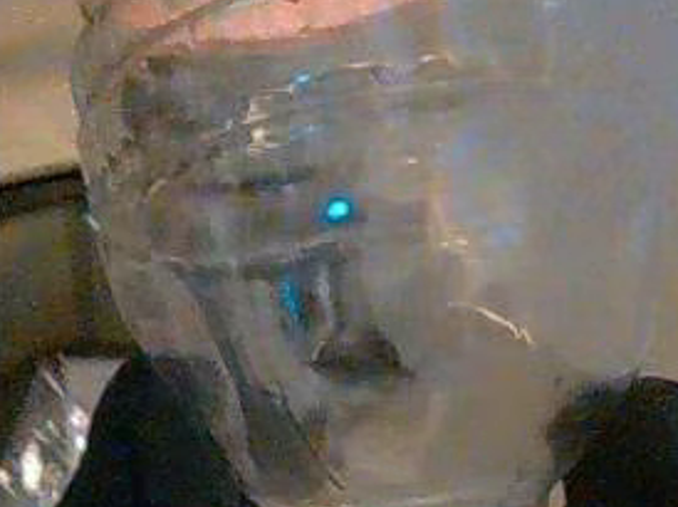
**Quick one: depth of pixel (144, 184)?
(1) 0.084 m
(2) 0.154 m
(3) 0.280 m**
1

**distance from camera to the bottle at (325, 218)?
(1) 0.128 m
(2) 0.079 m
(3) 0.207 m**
2

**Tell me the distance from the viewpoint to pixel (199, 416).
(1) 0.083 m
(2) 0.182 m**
1

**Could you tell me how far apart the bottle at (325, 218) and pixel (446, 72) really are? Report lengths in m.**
0.015 m.

